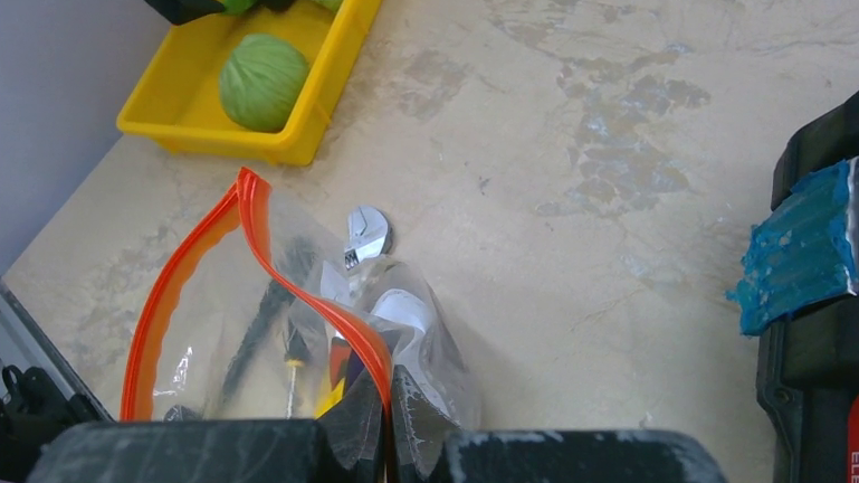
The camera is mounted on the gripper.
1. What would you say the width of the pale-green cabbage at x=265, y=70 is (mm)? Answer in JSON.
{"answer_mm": 78}
